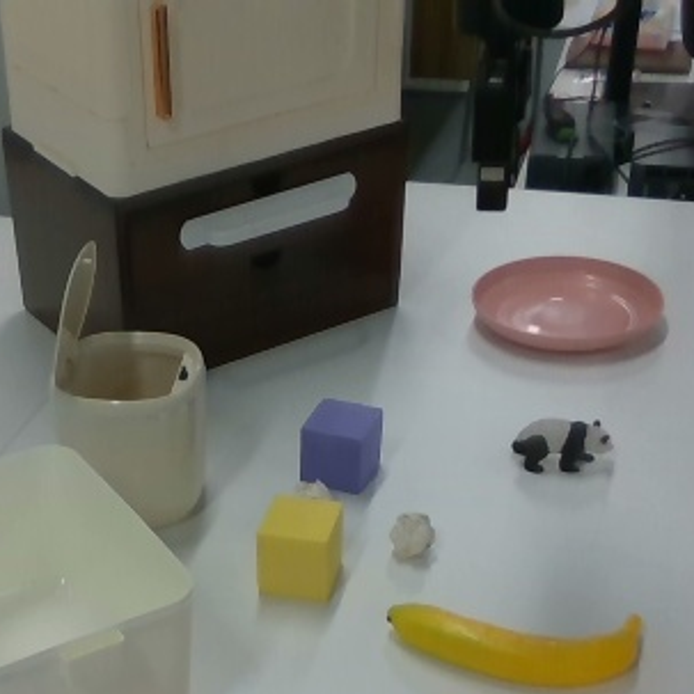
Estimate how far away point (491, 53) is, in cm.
94.8
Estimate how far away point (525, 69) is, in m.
0.97
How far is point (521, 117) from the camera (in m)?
0.97
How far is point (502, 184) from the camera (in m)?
1.00
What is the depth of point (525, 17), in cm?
93.1
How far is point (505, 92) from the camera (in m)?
0.93
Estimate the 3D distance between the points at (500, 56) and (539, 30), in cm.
2.9
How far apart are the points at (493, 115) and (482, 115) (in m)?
0.008
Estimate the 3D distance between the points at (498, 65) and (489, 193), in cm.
8.9
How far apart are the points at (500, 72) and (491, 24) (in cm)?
3.2
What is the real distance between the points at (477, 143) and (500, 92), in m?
0.04
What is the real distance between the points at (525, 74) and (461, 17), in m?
0.06
